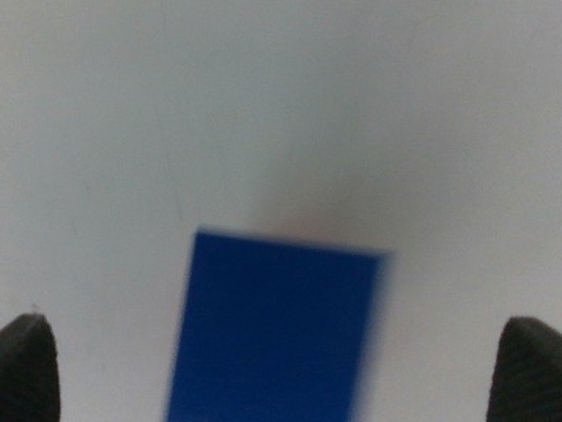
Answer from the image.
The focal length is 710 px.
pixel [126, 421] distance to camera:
30.8 centimetres
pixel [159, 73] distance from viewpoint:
32.0 centimetres
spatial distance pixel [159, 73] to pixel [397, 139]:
11.1 centimetres
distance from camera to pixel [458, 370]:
31.3 centimetres
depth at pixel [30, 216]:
31.3 centimetres
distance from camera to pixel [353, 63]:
32.4 centimetres
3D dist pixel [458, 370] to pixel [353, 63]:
14.1 centimetres
